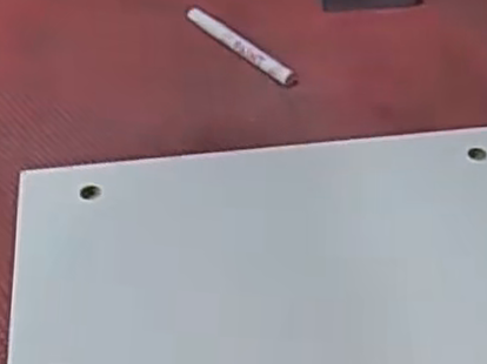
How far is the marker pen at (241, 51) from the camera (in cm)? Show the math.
Edges: (188, 10), (294, 83)
True size across the view ≈ 12.4 cm
Apparent size = √((294 − 188)² + (83 − 10)²) = 129 px
Focal length ≈ 820 px
Depth = focal length × true size ÷ apparent size = 820 × 12.4 ÷ 129 = 78.8 cm
